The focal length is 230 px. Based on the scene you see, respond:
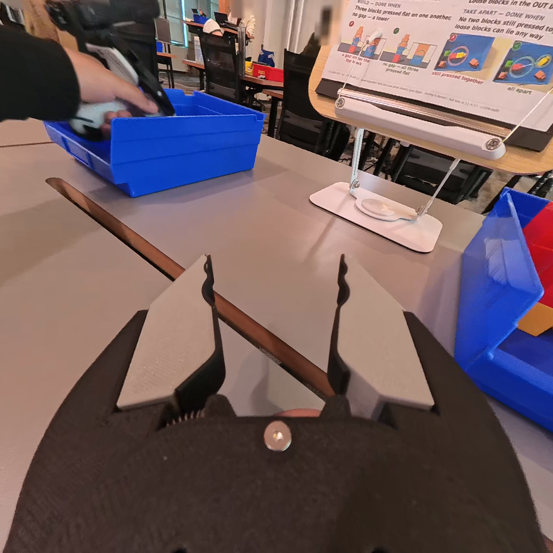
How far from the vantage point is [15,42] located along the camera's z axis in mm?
224

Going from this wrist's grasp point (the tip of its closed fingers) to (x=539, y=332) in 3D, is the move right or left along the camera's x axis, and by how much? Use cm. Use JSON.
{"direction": "right", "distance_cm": 28.5}

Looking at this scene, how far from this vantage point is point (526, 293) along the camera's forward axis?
0.499 ft

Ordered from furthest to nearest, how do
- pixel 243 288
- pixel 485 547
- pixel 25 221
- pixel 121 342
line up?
pixel 25 221 > pixel 243 288 > pixel 121 342 > pixel 485 547

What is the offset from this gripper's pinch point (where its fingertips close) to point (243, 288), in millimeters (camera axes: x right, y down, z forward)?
(-34, 27, 90)

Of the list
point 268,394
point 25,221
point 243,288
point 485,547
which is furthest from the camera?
point 25,221

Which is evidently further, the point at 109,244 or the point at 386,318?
the point at 109,244

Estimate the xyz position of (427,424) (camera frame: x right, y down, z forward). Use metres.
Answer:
(0.036, 0.035, 0.056)

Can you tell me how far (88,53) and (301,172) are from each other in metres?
0.39

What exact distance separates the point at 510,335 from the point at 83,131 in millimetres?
581

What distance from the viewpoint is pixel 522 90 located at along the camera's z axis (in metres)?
0.25

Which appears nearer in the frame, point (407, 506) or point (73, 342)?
point (407, 506)

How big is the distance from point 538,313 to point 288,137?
232.8 centimetres

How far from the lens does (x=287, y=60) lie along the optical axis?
1807 mm

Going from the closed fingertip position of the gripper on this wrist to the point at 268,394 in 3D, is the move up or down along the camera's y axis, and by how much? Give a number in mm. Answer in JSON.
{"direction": "down", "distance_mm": 101}

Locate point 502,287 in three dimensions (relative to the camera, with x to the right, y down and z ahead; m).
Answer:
(0.185, 0.009, 0.190)

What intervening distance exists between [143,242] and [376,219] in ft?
1.21

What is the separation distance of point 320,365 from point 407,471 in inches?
6.04

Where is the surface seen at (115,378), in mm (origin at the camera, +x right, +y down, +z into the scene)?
(-45, 28, 65)

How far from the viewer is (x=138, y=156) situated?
31.1 cm

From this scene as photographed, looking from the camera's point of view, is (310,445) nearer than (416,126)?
Yes

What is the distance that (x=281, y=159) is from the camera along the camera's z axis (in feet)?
1.93

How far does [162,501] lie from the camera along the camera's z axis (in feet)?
0.13

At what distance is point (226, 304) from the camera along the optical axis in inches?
8.89

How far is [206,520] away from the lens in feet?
0.13

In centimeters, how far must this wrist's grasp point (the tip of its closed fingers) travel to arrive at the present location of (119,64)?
36.1

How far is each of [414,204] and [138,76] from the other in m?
0.53
